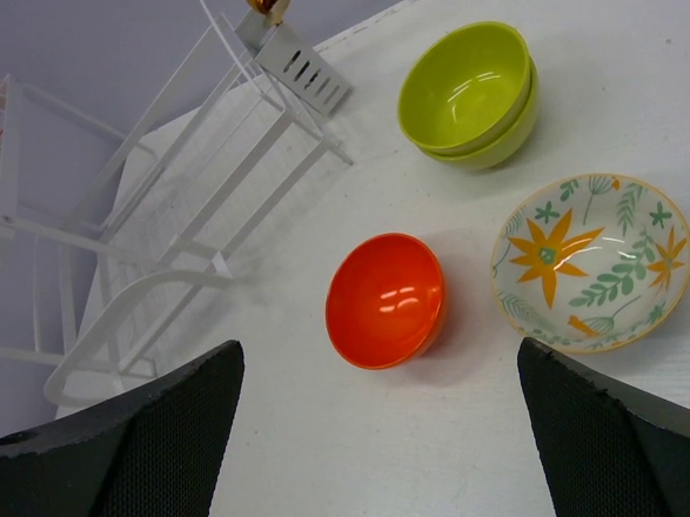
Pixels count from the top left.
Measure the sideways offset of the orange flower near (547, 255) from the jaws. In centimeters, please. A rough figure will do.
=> right: 12
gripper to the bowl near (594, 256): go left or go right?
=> right
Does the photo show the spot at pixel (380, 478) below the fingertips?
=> yes
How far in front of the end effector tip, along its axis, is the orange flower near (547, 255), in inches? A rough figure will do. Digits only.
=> 6
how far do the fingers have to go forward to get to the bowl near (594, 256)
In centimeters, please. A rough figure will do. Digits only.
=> 14
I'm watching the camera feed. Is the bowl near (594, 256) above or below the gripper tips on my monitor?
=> above
